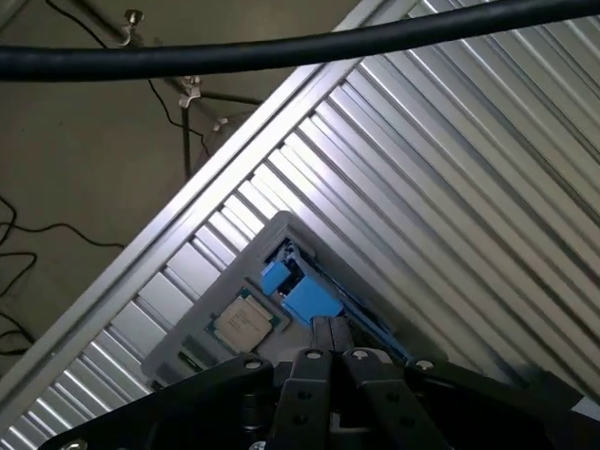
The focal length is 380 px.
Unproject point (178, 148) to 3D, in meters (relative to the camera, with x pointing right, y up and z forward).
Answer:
(-0.388, 0.243, 1.192)

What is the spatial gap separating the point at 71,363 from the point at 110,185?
96.6 cm

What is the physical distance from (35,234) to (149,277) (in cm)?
111.8

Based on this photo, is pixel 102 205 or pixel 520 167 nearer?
pixel 520 167

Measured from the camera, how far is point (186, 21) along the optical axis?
3.936 ft

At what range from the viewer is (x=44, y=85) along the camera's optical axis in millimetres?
1216

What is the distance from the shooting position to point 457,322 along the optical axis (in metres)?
0.36

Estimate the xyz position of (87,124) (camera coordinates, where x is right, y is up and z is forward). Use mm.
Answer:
(-693, 328, 1209)

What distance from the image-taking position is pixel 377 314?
308 mm

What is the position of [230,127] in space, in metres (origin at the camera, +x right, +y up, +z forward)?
(-0.207, 0.292, 1.118)

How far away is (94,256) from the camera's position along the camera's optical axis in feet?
3.96

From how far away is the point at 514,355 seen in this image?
359mm

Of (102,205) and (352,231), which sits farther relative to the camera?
(102,205)

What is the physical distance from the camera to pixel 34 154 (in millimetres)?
1215

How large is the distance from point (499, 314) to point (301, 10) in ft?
3.75

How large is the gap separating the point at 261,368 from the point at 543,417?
0.221 feet

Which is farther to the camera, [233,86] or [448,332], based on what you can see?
[233,86]

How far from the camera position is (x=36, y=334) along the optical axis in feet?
4.01

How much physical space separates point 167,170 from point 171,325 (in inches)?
36.61

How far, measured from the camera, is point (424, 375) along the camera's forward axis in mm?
101

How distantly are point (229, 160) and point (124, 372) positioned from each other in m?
0.23
